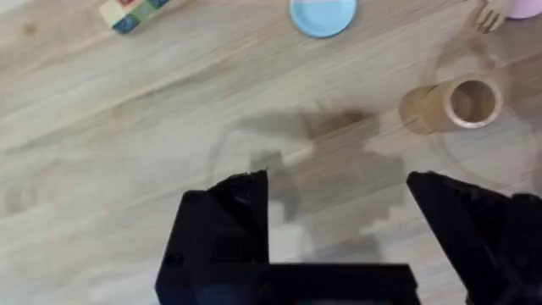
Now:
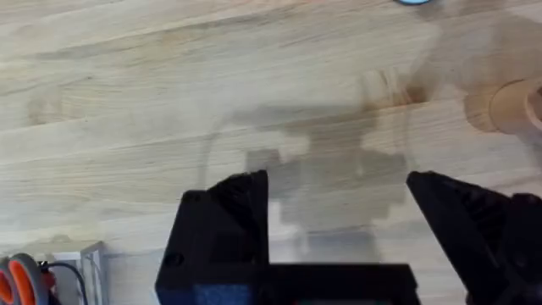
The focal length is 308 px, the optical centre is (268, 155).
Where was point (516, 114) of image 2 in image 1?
[441, 117]
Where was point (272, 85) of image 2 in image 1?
[221, 133]
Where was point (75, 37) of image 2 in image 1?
[38, 128]
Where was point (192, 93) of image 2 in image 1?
[152, 156]
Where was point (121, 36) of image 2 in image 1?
[78, 118]
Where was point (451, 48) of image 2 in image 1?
[375, 66]
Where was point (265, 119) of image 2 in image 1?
[222, 165]
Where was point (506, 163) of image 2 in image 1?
[451, 159]
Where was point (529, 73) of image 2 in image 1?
[450, 73]
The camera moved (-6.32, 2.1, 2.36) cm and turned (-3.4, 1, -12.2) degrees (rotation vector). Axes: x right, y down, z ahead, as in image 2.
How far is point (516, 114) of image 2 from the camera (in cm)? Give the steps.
Same point in image 1: (441, 117)
Lens distortion: small
Corrected for the turn = (441, 117) rotated by (3.4, -1, 12.2) degrees = (441, 136)
Parallax in x = 441 - 516 = -75 px
Pixels from centre = 441 - 268 = 173 px
Depth = (focal length * move right - pixels from centre * move ahead) / parallax = (308 * (-6.32) - 173 * 2.36) / (-75) = (-1946.56 - 408.28) / (-75) = -2354.84 / (-75) = 31.4 cm
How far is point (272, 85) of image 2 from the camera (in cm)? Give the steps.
Same point in image 1: (221, 133)
Lens distortion: small
Corrected for the turn = (221, 133) rotated by (3.4, -1, 12.2) degrees = (223, 104)
Parallax in x = 223 - 272 = -49 px
Pixels from centre = 223 - 268 = -45 px
Depth = (focal length * move right - pixels from centre * move ahead) / parallax = (308 * (-6.32) - (-45) * 2.36) / (-49) = (-1946.56 - (-106.2)) / (-49) = -1840.36 / (-49) = 37.6 cm
